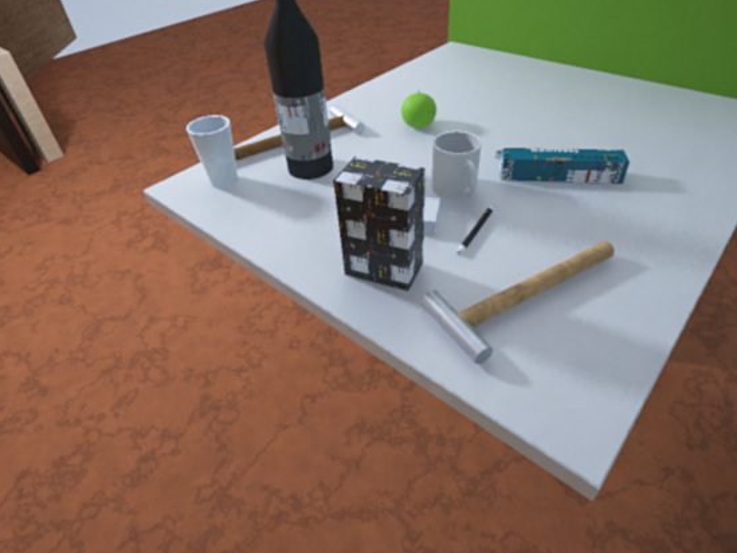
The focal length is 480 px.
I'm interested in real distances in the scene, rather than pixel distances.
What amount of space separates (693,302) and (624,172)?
0.926 feet

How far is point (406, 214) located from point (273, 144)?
0.497 metres

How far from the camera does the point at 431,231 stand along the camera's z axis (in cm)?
74.7

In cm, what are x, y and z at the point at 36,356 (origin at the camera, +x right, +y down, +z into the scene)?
(-115.0, 27.5, 170.1)

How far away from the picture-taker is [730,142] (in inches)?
35.53

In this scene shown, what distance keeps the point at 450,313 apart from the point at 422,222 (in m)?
0.130

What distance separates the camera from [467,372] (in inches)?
22.13

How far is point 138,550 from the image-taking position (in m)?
1.223

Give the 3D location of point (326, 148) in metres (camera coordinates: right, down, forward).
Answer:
(-0.075, -0.233, 0.871)

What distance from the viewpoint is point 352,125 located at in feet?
3.281

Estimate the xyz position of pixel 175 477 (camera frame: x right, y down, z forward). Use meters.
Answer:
(-0.530, 0.550, 1.355)

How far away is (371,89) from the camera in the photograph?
118.6 centimetres

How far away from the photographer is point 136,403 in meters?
1.536

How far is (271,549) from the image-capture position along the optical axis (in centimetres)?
120.6

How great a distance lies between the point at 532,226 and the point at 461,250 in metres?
0.136

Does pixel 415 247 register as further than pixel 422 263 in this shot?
No

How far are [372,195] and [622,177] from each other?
1.620 ft

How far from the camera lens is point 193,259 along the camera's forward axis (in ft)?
6.684

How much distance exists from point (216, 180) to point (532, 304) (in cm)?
58.2
